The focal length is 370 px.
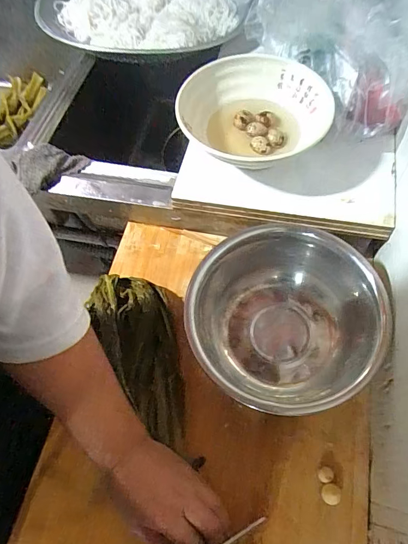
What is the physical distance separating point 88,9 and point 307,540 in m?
0.908

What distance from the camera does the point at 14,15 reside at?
93.6cm

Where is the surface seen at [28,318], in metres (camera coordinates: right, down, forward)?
(-0.136, 0.038, 0.300)

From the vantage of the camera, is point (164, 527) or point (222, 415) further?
point (222, 415)

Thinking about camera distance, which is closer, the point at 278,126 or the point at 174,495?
the point at 174,495

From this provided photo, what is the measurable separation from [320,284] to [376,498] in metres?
0.261

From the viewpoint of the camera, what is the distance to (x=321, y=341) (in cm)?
48.1

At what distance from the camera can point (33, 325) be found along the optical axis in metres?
0.303

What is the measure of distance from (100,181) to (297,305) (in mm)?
350

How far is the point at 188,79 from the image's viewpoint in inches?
19.89

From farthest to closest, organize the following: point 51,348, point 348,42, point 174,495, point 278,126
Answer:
point 278,126 → point 348,42 → point 174,495 → point 51,348

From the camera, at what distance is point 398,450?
330 mm

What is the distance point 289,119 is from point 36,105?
32.74 inches

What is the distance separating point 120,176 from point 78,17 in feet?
1.153

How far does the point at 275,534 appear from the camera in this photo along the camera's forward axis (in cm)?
37.8

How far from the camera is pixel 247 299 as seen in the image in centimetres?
51.9

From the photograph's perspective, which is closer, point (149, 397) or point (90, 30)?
point (149, 397)

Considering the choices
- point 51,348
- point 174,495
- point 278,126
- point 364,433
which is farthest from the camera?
point 278,126

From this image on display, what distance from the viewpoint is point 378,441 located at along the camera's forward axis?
1.265 feet

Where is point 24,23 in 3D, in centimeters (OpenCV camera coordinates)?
(-41.0, -57.4, 93.9)

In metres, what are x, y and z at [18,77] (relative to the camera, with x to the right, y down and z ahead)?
(-0.475, -0.501, 1.043)

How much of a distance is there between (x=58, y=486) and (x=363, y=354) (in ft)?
1.300

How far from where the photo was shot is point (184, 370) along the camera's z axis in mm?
471
